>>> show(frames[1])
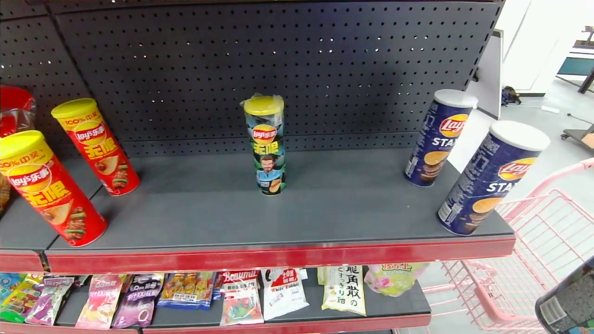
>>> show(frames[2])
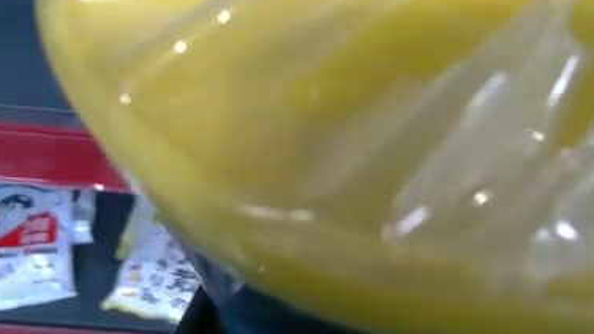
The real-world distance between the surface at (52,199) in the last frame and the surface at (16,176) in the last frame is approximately 41.0 centimetres.
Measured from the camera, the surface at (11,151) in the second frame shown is 31.9 centimetres away.
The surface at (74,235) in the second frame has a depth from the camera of 69.8 centimetres.
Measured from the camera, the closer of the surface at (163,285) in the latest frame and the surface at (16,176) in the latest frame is the surface at (16,176) in the latest frame.
